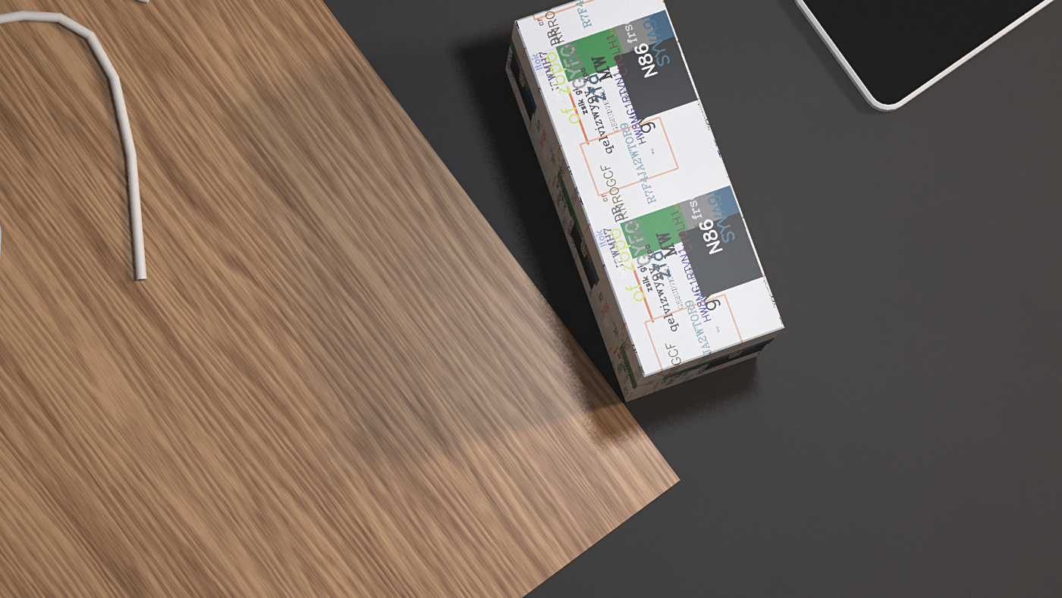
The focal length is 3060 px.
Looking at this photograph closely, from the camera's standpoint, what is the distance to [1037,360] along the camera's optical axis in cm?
140.6

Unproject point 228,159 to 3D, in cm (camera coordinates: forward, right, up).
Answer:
(139.9, -13.8, 6.4)

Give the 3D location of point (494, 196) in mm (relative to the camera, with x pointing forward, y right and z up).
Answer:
(1405, -17, 47)

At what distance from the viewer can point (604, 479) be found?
138.7 cm

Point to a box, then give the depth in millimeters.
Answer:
[640,191], 1309 millimeters

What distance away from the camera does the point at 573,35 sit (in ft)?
4.323

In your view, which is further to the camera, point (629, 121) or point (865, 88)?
point (865, 88)

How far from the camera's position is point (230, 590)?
137.1 centimetres

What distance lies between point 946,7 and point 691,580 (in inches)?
11.46

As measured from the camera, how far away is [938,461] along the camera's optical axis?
4.585ft

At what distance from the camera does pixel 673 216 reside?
1.308 m

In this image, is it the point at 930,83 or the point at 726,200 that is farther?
the point at 930,83

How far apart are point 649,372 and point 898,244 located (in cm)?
17.3

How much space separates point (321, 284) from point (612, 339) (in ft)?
0.452

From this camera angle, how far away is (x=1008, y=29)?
1.421 metres

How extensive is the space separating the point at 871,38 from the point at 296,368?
0.307 m

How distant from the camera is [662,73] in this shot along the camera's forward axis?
1.317 metres
